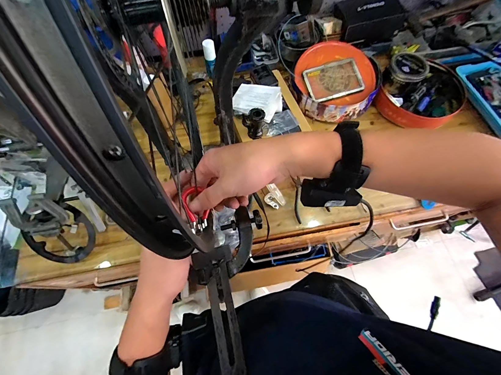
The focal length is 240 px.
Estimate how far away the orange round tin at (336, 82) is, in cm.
82.5
